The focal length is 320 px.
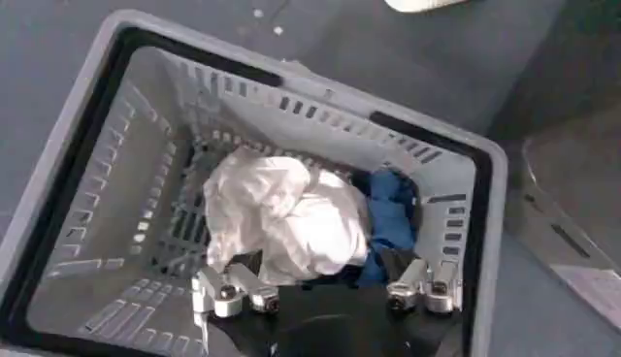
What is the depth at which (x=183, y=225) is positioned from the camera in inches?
16.53

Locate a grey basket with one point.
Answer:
[116,155]

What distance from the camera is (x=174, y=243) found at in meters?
0.412
